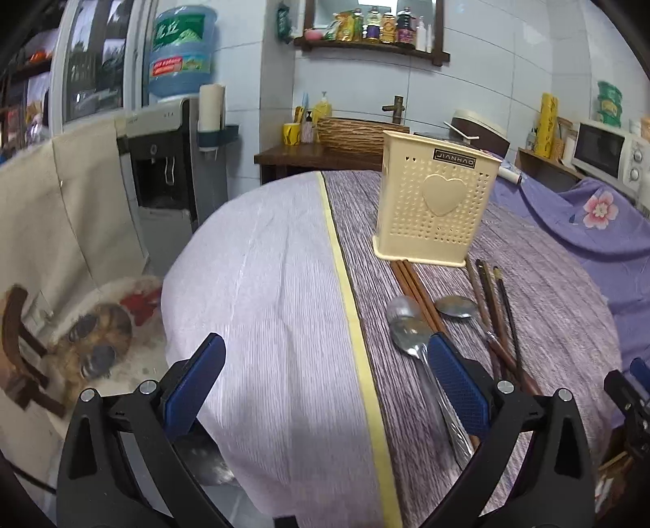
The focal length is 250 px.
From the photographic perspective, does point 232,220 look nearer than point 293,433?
No

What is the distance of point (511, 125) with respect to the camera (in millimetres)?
927

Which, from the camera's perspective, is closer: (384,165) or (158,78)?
(384,165)

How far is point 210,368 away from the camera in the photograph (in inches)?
3.51

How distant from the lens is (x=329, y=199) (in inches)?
18.35

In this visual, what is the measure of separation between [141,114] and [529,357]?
1.143 meters

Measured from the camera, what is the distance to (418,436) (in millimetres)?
133

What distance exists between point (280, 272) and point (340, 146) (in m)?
0.739

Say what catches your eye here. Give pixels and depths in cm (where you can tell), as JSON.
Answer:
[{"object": "water dispenser", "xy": [170, 170]}, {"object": "sink", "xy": [352, 132], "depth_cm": 79.4}, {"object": "cloth-covered table", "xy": [284, 304], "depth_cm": 23.6}, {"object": "wooden-handled spoon", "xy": [457, 307], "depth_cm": 22.8}, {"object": "cream perforated utensil holder", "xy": [436, 202], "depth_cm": 26.1}]

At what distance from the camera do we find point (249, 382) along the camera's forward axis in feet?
0.538

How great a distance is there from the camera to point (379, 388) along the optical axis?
16.7 cm

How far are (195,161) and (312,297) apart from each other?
0.770 meters

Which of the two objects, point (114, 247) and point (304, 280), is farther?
point (114, 247)

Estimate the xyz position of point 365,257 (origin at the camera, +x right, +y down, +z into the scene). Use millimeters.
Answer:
(51, -6, 312)

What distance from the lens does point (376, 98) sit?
1042 millimetres

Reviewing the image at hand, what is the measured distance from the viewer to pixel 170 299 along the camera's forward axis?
0.237m

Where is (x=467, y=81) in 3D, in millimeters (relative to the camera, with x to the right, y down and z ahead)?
(730, -930, 871)

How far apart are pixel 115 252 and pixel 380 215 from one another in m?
1.007
